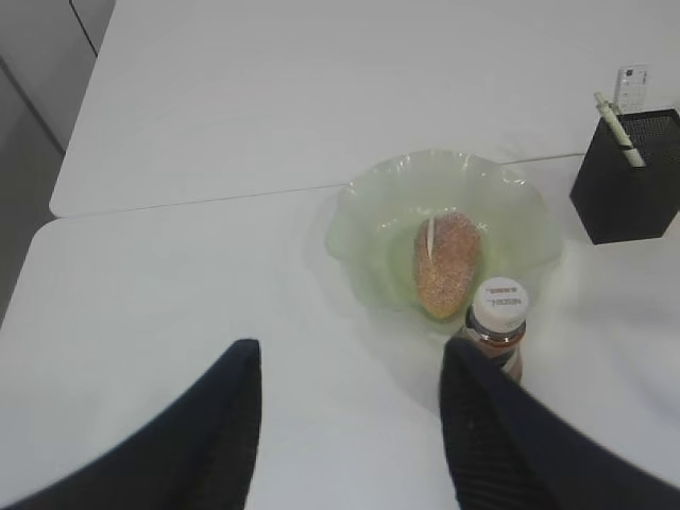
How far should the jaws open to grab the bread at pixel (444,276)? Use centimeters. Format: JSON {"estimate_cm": 5.5}
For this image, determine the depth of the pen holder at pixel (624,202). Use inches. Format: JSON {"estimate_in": 19.2}
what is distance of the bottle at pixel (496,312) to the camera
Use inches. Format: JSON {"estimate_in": 12.3}
